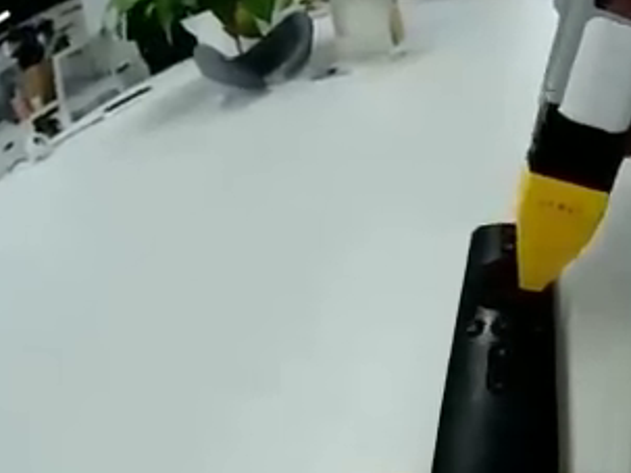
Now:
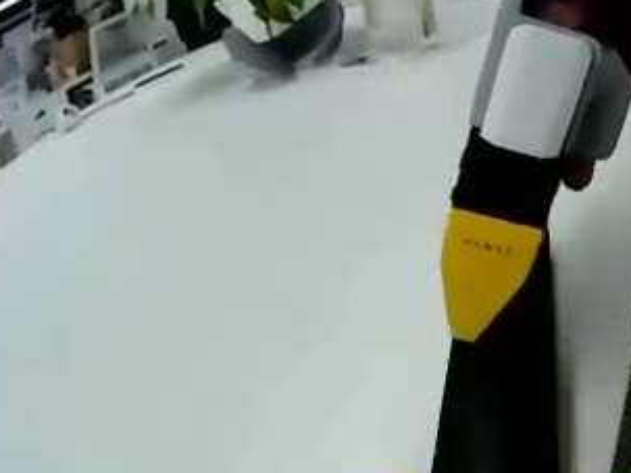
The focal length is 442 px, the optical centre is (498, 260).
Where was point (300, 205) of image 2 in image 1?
[287, 217]
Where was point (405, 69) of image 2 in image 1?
[376, 79]
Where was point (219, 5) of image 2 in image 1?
[186, 23]
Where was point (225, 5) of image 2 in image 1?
[193, 23]
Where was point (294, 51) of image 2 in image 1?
[265, 65]
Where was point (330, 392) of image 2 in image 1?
[338, 400]
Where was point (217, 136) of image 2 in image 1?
[194, 154]
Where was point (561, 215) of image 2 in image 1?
hidden
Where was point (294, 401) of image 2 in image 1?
[303, 411]
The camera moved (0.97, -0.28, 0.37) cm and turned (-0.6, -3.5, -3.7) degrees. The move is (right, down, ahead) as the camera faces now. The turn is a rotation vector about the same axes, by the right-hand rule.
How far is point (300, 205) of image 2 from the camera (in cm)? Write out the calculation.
In image 1: (287, 217)
Lens distortion: too large to triangulate
Depth ≈ 25.3 cm
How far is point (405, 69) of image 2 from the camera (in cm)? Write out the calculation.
In image 1: (376, 79)
Lens distortion: too large to triangulate
Depth ≈ 47.5 cm
